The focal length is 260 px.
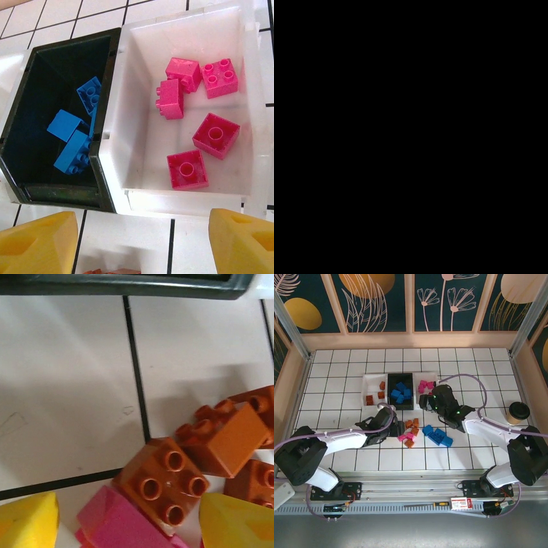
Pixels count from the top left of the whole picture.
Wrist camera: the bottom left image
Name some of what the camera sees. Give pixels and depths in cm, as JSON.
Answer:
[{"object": "pink lego", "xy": [126, 530], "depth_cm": 9.2}, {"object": "four-stud orange-brown lego", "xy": [164, 478], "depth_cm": 11.1}]

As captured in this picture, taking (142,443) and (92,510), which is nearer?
(92,510)

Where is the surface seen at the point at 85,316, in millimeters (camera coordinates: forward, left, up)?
(131, 27, 49)

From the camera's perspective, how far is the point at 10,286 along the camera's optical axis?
0.09 m

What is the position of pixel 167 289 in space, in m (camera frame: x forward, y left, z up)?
(0.116, -0.014, 0.055)

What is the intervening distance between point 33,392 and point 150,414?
60 millimetres

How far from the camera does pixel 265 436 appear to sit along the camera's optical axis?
120 mm

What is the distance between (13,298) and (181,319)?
9.1 centimetres

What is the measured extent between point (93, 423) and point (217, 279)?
0.09m

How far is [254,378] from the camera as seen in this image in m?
0.17

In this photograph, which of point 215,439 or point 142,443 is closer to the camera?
point 215,439

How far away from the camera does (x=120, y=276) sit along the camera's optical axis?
10.4cm

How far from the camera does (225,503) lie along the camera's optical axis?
0.08 meters

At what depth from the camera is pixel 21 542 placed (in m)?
0.06

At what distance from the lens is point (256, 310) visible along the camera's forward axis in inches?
6.85

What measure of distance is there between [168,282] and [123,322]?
34mm

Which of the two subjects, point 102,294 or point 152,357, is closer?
point 102,294

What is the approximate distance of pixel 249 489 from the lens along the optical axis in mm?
130
